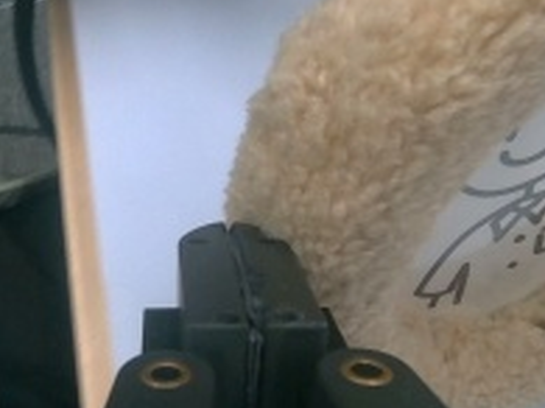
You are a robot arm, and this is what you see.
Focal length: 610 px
**Find the fleece and give the pixel.**
(370, 110)

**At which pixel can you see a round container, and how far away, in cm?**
I can't answer that: there isn't a round container in the photo.

